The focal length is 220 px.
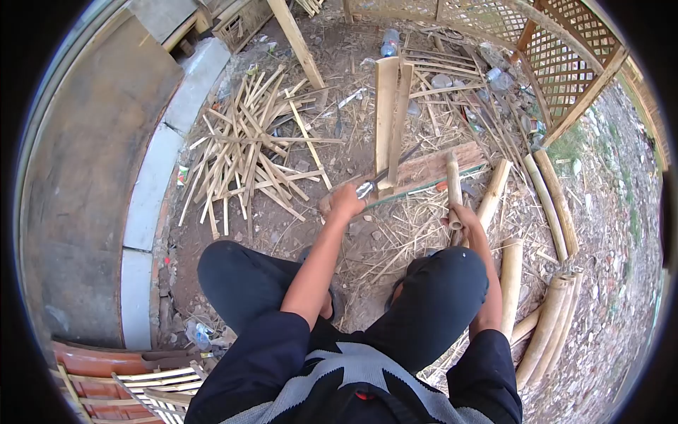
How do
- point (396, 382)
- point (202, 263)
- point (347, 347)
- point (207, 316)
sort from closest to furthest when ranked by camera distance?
point (396, 382)
point (202, 263)
point (347, 347)
point (207, 316)

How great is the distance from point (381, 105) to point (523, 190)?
0.802 m

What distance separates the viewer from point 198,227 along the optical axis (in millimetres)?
807

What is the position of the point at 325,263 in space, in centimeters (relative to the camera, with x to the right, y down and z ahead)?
(-3.8, 8.9, 42.7)

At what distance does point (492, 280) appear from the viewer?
37.3cm

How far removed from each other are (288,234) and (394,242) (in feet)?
1.312

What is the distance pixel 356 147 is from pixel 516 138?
83.1 cm

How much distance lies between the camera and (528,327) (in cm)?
55.8

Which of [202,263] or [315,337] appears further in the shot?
[315,337]

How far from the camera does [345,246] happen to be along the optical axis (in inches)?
30.95

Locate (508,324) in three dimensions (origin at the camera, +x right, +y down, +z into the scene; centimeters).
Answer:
(60.2, 38.7, 55.9)

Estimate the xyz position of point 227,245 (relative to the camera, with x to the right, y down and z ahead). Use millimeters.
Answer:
(-211, 47, 349)

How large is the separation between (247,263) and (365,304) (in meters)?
0.505

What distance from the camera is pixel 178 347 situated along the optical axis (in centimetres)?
75.8

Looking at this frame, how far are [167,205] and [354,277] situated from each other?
999 millimetres

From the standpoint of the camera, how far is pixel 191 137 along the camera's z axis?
2.924 feet

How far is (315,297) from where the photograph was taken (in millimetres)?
393

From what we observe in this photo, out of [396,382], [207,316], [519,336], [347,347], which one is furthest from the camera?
[207,316]

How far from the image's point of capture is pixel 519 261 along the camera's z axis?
618 millimetres

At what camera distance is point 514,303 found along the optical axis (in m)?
0.581

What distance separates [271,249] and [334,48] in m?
1.156

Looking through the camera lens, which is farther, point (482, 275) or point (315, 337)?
point (315, 337)

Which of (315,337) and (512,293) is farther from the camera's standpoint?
(512,293)
